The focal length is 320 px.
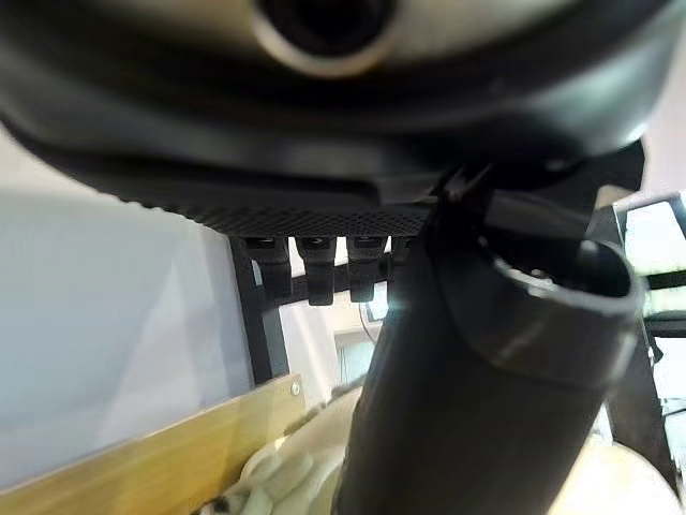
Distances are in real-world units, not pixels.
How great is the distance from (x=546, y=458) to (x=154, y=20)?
0.316ft

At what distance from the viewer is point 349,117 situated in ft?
0.15

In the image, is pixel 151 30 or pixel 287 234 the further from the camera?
pixel 287 234

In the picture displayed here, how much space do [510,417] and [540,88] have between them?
5.6 centimetres

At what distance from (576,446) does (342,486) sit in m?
0.06

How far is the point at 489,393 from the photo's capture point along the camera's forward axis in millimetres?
60

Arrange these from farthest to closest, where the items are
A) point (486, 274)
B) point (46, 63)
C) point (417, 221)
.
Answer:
point (417, 221) > point (486, 274) > point (46, 63)

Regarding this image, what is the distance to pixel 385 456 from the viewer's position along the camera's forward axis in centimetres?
7.3

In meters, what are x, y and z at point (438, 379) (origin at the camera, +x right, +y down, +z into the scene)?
(0.016, 0.021, 0.064)

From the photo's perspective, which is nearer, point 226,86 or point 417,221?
point 226,86

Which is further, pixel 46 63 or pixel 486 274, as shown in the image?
pixel 486 274

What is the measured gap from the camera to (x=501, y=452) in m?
0.07

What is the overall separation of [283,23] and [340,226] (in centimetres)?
4.8

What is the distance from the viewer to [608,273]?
62 mm

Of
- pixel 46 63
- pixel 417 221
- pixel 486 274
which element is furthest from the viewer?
pixel 417 221

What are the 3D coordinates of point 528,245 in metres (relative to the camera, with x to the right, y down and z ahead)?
(0.032, -0.005, 0.061)

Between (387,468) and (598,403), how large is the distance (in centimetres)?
4.5

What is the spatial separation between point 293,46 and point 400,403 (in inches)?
2.61

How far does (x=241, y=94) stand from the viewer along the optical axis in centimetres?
4.5

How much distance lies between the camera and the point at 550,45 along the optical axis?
42 mm

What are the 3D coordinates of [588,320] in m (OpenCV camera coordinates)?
(0.038, 0.008, 0.054)

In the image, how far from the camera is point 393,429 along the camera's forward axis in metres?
0.07

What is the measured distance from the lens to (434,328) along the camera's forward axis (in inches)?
2.50
